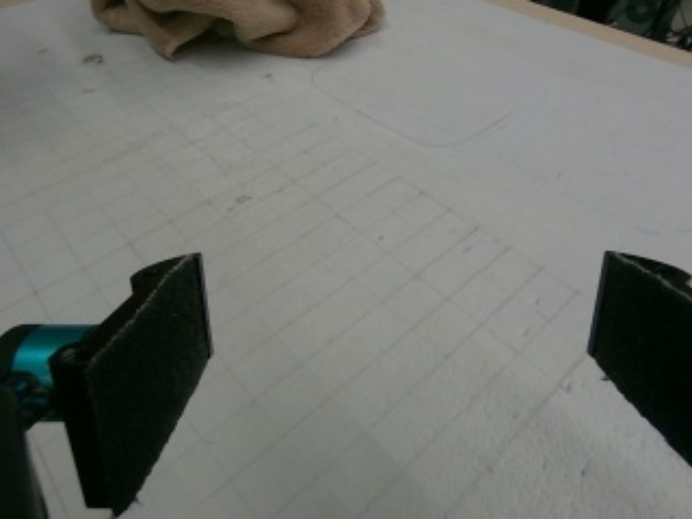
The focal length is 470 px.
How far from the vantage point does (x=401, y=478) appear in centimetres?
16.4

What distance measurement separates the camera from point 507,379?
189mm

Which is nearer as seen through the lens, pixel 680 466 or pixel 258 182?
pixel 680 466

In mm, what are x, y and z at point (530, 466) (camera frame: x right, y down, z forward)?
(66, 73, 166)

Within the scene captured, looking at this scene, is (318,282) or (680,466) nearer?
(680,466)

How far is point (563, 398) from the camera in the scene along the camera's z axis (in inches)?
7.18

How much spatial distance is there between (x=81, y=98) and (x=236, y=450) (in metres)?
0.30

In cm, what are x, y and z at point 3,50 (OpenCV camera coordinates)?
(-29.8, -18.2, 40.8)

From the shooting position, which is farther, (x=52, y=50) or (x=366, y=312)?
(x=52, y=50)

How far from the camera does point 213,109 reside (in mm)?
334

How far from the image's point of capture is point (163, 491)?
6.45 inches

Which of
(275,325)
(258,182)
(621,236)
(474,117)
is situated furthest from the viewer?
(474,117)

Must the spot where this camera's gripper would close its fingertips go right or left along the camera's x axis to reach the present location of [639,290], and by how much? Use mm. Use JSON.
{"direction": "right", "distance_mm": 43}

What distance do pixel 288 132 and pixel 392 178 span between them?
8.2 cm

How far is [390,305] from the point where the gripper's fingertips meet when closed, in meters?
0.10

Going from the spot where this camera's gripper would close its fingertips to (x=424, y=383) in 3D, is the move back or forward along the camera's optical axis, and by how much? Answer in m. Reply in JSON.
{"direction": "forward", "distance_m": 0.076}

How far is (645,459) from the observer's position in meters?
0.17

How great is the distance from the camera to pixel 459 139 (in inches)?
11.86

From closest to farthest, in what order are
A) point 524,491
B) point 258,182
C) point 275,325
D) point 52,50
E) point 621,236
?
point 524,491, point 275,325, point 621,236, point 258,182, point 52,50

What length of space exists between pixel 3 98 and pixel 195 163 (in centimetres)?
18.7

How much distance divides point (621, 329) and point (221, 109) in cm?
30.7

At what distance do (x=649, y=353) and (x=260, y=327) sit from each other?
0.16 metres

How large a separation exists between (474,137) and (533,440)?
19.6cm

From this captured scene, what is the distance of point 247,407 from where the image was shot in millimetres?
184

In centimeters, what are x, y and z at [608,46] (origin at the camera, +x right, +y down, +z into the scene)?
(22.0, -17.9, 38.9)

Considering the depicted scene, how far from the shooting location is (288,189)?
0.27 m

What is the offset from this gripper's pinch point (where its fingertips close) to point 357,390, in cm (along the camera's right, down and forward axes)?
(-0.5, 4.6, 7.5)
